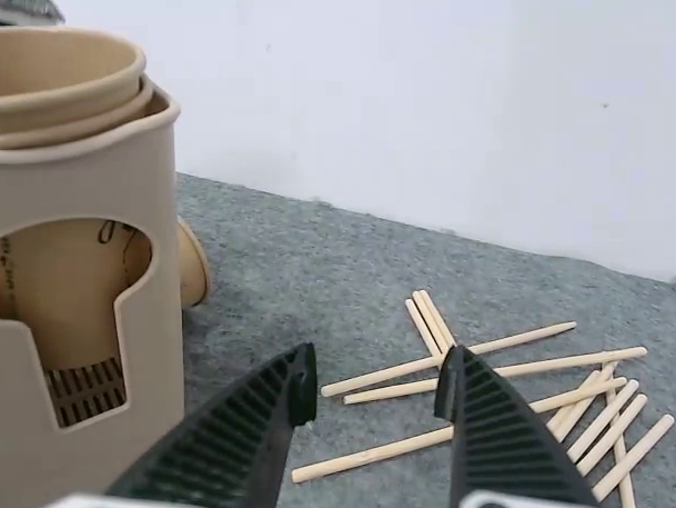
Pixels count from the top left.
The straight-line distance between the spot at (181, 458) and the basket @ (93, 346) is 4 in.
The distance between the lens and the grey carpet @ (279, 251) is 16 in.
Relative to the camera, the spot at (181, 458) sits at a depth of 3 in.
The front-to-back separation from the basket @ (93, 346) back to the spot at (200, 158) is 13 in.
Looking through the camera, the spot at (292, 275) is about 15 in away.
